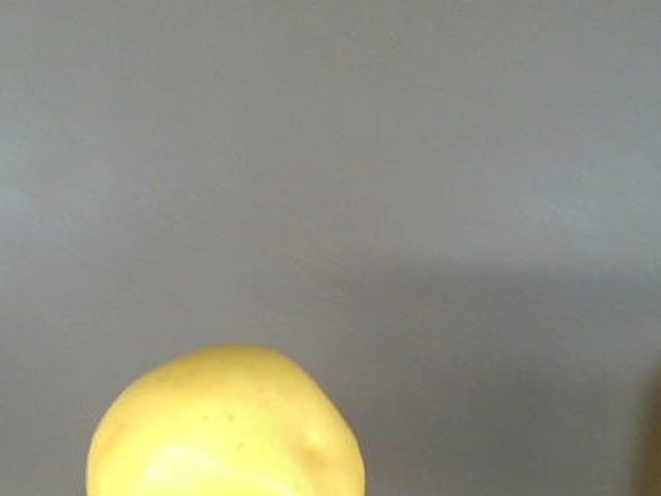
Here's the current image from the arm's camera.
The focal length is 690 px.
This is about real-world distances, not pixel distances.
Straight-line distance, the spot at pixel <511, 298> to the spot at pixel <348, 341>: 0.096 meters.
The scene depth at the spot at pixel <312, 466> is 0.128 meters.
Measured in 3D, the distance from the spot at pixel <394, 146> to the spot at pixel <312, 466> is 0.281 meters.
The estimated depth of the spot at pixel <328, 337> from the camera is 0.387 meters.
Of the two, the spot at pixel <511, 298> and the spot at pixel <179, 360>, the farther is the spot at pixel <511, 298>.
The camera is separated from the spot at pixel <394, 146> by 0.389 meters.
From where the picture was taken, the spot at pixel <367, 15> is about 0.386 meters away.
